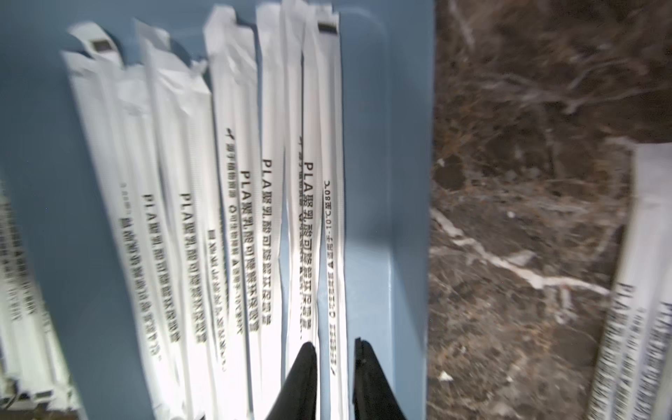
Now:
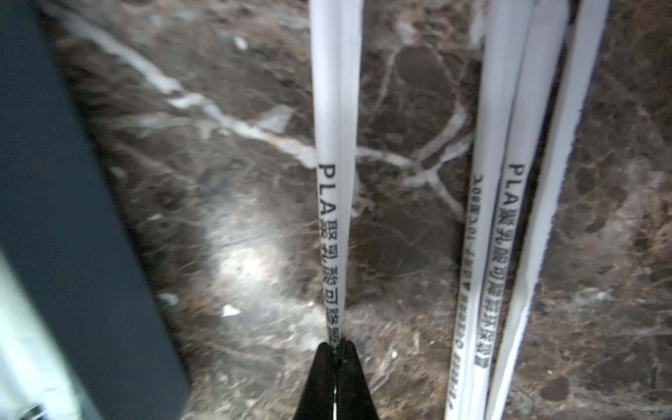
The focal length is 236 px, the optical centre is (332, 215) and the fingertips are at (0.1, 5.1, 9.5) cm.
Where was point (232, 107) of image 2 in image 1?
[493, 248]
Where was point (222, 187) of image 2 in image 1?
[469, 294]
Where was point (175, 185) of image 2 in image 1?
[438, 289]
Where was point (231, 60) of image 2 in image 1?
[501, 222]
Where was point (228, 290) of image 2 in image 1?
[448, 361]
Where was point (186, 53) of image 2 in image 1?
[473, 216]
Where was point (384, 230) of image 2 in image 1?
[580, 335]
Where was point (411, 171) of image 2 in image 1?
[609, 298]
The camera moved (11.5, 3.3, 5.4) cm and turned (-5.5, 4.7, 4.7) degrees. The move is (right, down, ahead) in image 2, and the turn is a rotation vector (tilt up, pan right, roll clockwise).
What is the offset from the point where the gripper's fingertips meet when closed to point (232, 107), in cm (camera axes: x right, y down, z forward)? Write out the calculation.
Same point in image 1: (493, 248)
Lens distortion: small
With the camera's turn undone = (493, 248) rotated by (5.5, -4.7, -4.7) degrees = (466, 212)
Parallax in x = 466 - 232 = 234 px
Pixels from centre = 466 - 332 = 134 px
Depth = (focal length * move right - pixels from centre * move ahead) / parallax = (236 * 11.5 - 134 * 5.4) / 234 = (2714 - 723.6) / 234 = 1990.4 / 234 = 8.5 cm
Right of the camera: about -3.6 cm
Down from the camera: about -3.6 cm
From the fingertips = (right, down, depth) - fingertips = (-3.6, -3.6, 8.5) - (0.1, 5.1, 9.5) = (-3.7, -8.7, -1.0) cm
Between the fingers? no
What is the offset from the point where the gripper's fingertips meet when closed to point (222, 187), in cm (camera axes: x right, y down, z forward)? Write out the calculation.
Same point in image 1: (469, 294)
Lens distortion: small
With the camera's turn undone = (469, 294) rotated by (5.5, -4.7, -4.7) degrees = (446, 257)
Parallax in x = 446 - 222 = 224 px
Pixels from centre = 446 - 332 = 114 px
Depth = (focal length * move right - pixels from centre * move ahead) / parallax = (236 * 11.5 - 114 * 5.4) / 224 = (2714 - 615.6) / 224 = 2098.4 / 224 = 9.4 cm
Right of the camera = (x - centre x) * depth / focal length = (222 - 332) * 9.4 / 236 = -4.4 cm
Down from the camera = (y - centre y) * depth / focal length = (187 - 215) * 9.4 / 236 = -1.1 cm
From the fingertips = (right, down, depth) - fingertips = (-4.4, -1.1, 9.4) - (0.1, 5.1, 9.5) = (-4.5, -6.2, -0.1) cm
Between the fingers? no
